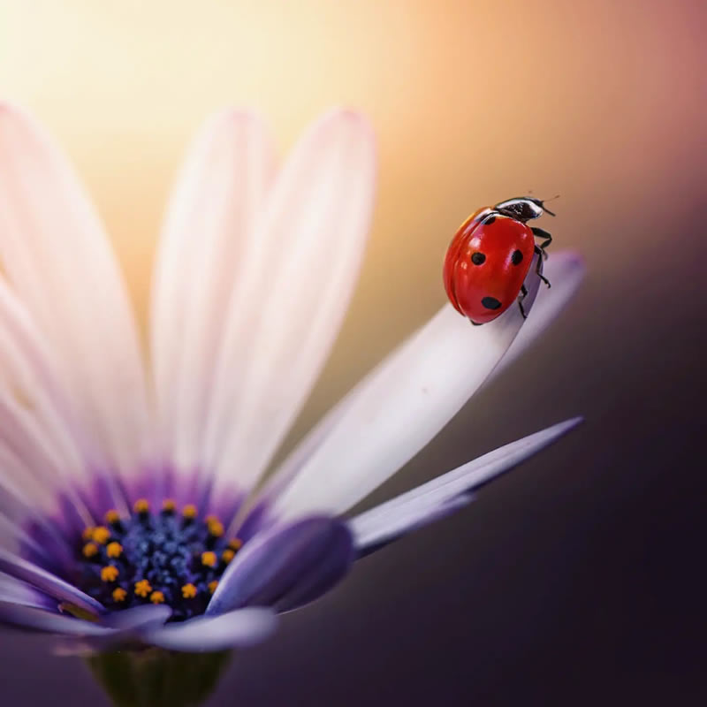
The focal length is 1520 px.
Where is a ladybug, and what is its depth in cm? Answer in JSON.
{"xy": [495, 258], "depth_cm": 8.8}
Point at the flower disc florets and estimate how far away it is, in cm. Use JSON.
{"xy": [155, 559], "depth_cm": 9.4}
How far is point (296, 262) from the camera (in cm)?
9.8
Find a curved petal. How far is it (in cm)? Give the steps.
Pixel: (292, 293)
Edge pixels: (217, 492), (353, 113)
Apparent size = √((353 - 217)² + (492 - 113)²) = 403 px
True size ≈ 2.6 cm
Distance from the camera = focal length · true size / apparent size = 1520 · 2.6 / 403 = 9.8 cm
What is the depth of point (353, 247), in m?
0.098
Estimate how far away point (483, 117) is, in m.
0.121
